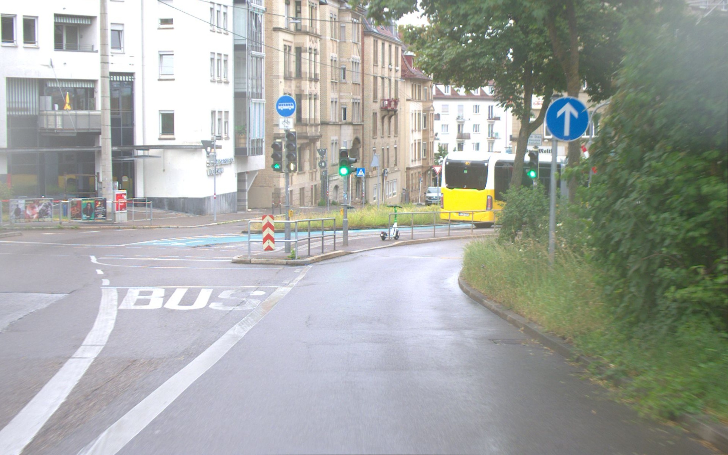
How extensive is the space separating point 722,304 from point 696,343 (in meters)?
1.20

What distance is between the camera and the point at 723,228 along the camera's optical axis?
11.2 m

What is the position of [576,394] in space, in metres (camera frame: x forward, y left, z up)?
(10.58, -1.75, -1.39)

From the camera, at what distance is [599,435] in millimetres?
8674

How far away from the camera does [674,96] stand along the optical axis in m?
10.9

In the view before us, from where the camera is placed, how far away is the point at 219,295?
69.1 feet

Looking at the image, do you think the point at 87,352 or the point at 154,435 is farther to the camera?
the point at 87,352

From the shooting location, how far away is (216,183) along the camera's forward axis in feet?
235

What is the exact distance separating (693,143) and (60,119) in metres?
58.0

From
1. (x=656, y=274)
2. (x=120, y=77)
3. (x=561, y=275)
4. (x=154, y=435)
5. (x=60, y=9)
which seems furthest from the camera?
(x=60, y=9)

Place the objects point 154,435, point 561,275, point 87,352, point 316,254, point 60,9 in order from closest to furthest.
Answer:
point 154,435, point 87,352, point 561,275, point 316,254, point 60,9

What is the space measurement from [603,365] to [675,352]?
137 centimetres

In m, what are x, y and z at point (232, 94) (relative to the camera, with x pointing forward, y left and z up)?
(74.39, 7.37, 7.33)

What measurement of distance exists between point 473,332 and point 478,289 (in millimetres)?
6590

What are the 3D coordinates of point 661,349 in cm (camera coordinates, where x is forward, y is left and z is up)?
(1032, -238, -100)

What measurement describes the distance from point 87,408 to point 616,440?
3986 mm

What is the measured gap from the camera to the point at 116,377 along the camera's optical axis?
457 inches

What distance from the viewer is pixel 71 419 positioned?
30.7 ft

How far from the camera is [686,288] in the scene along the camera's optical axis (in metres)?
11.8

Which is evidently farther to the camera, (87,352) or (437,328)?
(437,328)

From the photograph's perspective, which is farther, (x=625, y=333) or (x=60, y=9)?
(x=60, y=9)

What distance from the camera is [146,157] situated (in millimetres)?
71026

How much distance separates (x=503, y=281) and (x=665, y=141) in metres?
8.08
